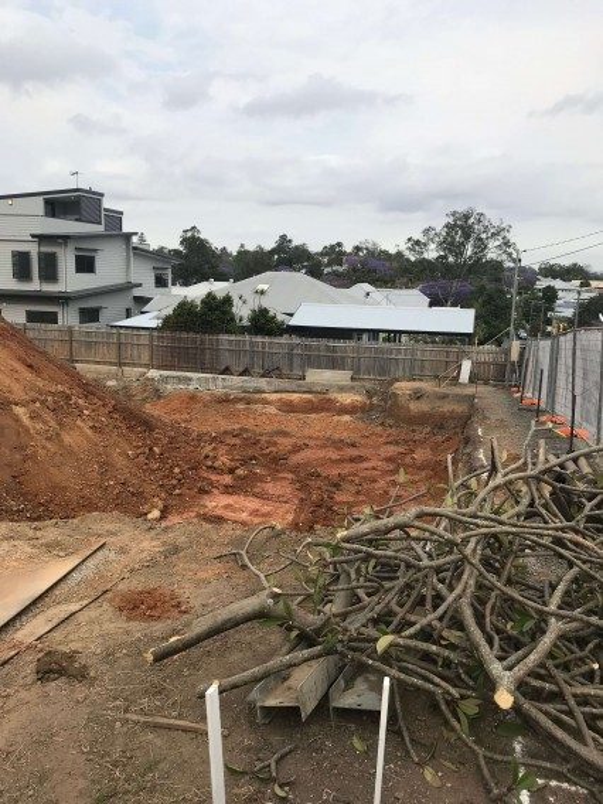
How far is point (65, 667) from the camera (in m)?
4.438
